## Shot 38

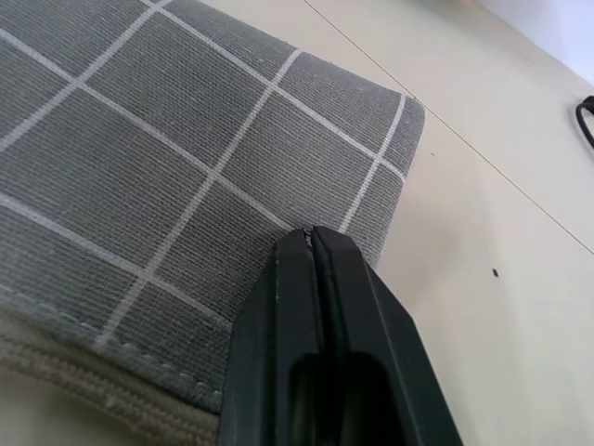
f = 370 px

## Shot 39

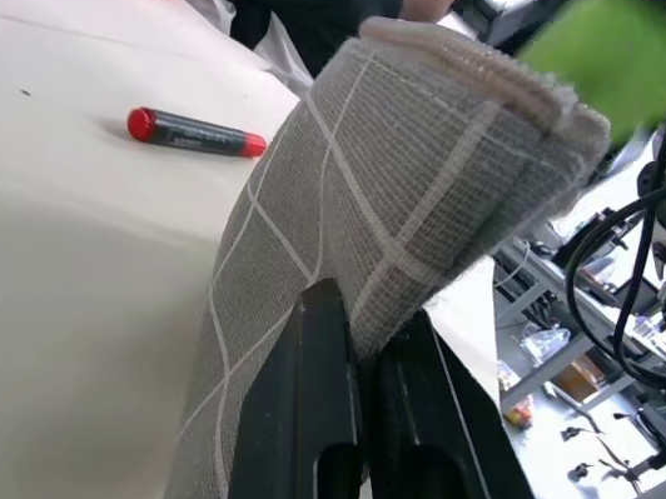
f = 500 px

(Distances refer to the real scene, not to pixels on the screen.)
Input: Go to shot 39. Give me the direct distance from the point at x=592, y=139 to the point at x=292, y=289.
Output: 2.7 inches
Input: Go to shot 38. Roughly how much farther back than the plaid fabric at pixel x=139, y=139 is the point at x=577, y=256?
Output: 3.5 inches
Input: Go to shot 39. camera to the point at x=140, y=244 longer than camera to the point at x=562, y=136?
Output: Yes
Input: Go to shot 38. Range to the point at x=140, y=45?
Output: 4.0 inches
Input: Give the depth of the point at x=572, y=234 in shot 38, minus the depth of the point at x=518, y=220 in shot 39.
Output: 5.0 inches
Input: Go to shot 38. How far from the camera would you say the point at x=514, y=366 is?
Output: 4.8 inches
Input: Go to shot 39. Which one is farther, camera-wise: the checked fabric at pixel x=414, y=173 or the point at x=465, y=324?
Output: The point at x=465, y=324
